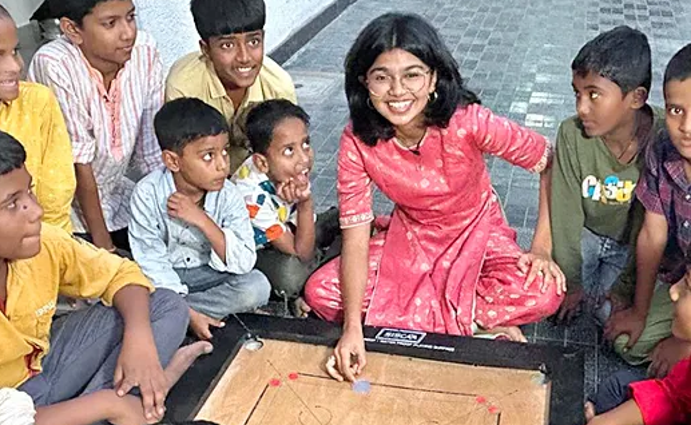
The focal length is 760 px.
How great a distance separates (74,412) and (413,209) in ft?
4.21

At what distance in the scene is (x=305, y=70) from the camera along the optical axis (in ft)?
18.8

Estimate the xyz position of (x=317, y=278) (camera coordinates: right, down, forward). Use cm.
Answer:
(-10, 24, 272)

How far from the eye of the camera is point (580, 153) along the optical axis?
2626 mm

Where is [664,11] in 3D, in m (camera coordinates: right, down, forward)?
(2.94, -1.85, 6.90)

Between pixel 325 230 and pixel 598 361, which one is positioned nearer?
pixel 598 361

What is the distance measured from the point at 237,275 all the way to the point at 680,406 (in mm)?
1569

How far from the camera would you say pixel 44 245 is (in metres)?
2.12

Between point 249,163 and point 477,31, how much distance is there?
417 centimetres

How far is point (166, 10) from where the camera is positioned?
13.9ft

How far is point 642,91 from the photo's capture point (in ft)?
8.13

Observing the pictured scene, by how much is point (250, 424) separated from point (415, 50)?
114 cm

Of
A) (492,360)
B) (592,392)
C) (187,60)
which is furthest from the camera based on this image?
(187,60)

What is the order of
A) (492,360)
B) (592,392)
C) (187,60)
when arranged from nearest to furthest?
1. (492,360)
2. (592,392)
3. (187,60)

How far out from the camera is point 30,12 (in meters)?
3.95

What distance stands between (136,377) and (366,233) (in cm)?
87

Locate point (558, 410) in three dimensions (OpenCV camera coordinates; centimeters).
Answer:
(52, 49, 181)

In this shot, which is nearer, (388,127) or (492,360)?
(492,360)

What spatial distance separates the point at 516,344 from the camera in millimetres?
2040

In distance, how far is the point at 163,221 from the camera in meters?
2.63

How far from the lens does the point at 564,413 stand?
180 centimetres

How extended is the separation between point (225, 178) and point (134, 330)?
663 mm

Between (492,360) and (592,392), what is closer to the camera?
(492,360)
